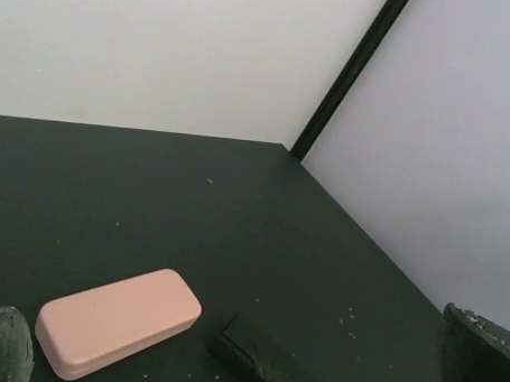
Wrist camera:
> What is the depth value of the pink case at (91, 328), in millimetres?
I'd estimate 397 mm.
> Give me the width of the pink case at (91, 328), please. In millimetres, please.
It measures about 70 mm.
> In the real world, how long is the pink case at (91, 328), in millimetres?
I make the pink case at (91, 328) about 161 mm.
